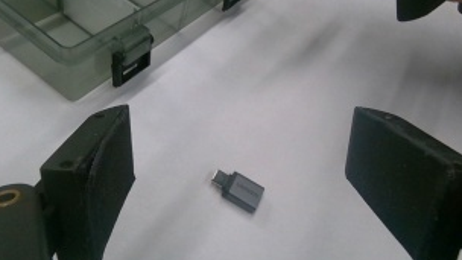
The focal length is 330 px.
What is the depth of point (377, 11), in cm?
32.8
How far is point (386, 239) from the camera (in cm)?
17.8
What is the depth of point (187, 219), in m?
0.158
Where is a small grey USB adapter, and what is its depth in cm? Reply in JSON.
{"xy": [240, 190], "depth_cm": 16.5}
